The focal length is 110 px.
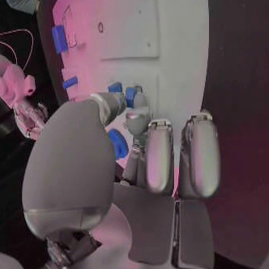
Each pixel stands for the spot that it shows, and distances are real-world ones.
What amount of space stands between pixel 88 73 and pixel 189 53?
19.4cm

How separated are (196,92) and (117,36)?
109 mm

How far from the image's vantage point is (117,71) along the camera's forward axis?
0.152 metres

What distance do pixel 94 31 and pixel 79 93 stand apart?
0.162 metres

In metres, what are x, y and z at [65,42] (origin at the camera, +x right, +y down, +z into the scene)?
(-0.171, -0.187, 0.201)

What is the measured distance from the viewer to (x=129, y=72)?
0.458ft

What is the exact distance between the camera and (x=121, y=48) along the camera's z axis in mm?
125

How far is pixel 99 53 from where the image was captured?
6.00 inches

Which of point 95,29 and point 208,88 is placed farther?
point 95,29

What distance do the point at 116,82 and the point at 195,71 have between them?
113mm

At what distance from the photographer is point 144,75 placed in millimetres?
128

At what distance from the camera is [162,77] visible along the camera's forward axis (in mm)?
119

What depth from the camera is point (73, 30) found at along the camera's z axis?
147mm

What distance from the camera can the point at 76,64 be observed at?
220mm

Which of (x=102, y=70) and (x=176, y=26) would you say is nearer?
(x=176, y=26)

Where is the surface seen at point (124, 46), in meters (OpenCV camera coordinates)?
(-0.010, -0.089, 0.121)

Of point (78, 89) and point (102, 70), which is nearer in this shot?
point (102, 70)

